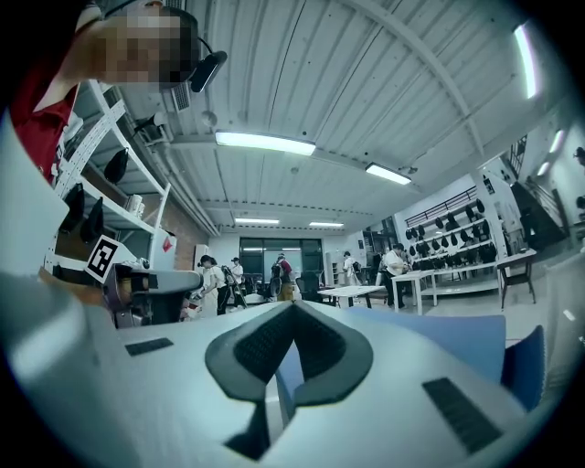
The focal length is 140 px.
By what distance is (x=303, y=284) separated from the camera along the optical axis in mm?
2720

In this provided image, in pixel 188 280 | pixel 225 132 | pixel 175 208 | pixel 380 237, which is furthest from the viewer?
pixel 380 237

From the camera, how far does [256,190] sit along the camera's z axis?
305.5cm

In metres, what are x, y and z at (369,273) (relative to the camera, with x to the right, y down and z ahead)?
(2.880, 1.580, 4.786)

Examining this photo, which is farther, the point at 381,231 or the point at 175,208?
the point at 381,231

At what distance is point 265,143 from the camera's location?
4.961ft

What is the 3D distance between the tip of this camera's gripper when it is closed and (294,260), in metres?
4.784

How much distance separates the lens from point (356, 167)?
87.94 inches

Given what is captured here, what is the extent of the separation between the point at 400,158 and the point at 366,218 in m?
2.700

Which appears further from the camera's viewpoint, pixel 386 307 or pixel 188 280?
pixel 386 307

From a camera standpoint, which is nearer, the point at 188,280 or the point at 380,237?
the point at 188,280

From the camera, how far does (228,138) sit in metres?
1.369

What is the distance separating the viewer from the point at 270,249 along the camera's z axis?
15.698 feet

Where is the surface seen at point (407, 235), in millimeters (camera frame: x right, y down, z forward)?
(2927, 69, 2994)

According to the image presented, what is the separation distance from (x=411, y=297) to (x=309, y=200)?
12.198ft

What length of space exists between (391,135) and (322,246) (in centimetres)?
396.8

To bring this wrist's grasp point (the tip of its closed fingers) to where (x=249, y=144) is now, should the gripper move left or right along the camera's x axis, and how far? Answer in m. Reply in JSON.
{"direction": "left", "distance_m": 0.556}

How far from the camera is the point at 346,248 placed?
16.530 ft

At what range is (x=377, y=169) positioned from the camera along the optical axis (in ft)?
6.575

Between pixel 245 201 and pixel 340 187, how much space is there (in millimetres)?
2435

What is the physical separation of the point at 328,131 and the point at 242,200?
102.57 inches

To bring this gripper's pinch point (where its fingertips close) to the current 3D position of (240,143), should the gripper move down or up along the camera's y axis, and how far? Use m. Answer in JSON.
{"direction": "up", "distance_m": 1.161}

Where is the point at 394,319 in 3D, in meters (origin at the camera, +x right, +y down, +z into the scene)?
(0.467, 0.407, 0.496)

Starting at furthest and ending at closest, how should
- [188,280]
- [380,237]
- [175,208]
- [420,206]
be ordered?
[380,237] > [420,206] > [175,208] > [188,280]

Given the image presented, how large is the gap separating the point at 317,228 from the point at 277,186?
98.65 inches

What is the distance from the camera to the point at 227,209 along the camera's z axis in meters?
3.400

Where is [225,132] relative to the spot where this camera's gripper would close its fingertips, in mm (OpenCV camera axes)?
(-799, -1212, 1181)
